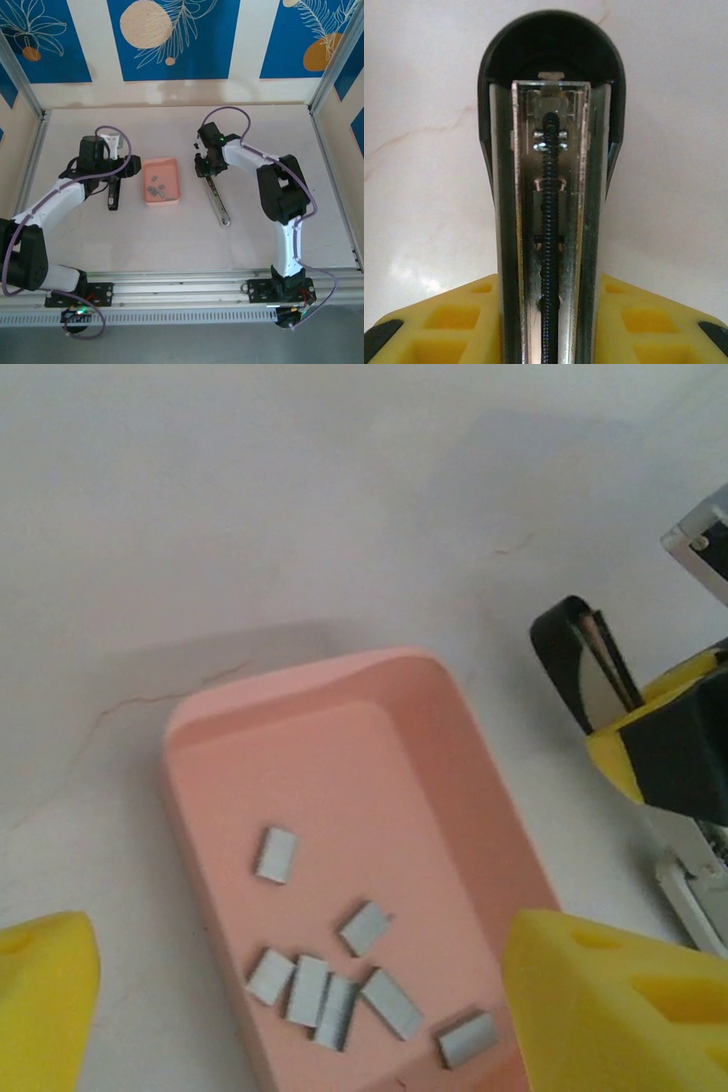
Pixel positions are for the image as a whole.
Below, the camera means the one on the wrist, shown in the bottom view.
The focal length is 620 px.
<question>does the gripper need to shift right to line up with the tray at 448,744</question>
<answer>yes</answer>
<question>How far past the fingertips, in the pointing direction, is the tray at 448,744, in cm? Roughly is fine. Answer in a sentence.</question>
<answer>Projected onto the approach axis, the distance from the fingertips to the tray at 448,744 comes to 17cm.</answer>
